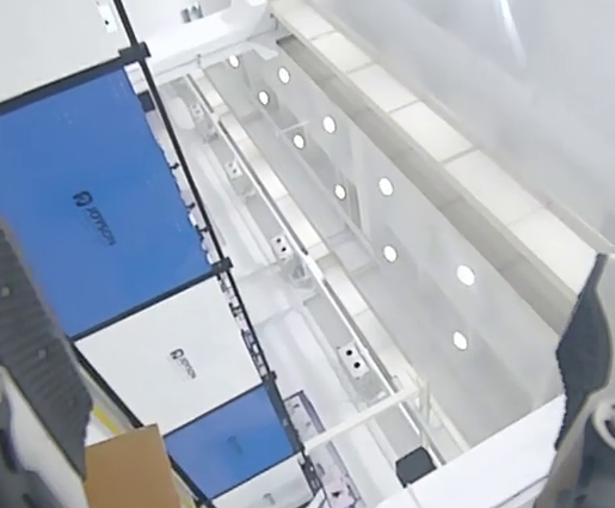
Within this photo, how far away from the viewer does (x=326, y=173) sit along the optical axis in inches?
511.48

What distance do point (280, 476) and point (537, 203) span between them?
6625 mm

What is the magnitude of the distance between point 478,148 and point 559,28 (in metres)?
2.528

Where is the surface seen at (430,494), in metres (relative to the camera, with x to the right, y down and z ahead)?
(1.682, 3.280, 7.901)

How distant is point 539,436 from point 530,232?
10.758ft

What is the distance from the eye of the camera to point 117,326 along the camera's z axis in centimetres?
347.3

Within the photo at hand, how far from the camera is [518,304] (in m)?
9.845

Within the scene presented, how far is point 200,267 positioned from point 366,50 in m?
9.938

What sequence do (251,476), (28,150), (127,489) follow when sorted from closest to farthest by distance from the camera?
(127,489) → (28,150) → (251,476)

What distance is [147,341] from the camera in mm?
3675

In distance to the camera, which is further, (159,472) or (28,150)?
(28,150)

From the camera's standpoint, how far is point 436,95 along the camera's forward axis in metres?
11.348

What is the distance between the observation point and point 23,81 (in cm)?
233.7

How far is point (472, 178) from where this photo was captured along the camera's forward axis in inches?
401.19

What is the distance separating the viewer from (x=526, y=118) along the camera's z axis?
991.7 cm

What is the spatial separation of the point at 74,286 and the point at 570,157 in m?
8.768

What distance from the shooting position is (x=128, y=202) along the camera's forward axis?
116.03 inches

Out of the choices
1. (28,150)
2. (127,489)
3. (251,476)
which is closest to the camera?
(127,489)

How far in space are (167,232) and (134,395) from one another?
55.04 inches

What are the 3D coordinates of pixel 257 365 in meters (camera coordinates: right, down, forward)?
(-0.369, 0.833, 4.332)

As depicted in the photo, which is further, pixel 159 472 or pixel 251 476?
pixel 251 476

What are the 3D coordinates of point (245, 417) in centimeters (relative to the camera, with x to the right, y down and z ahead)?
(-50.3, 134.5, 474.5)
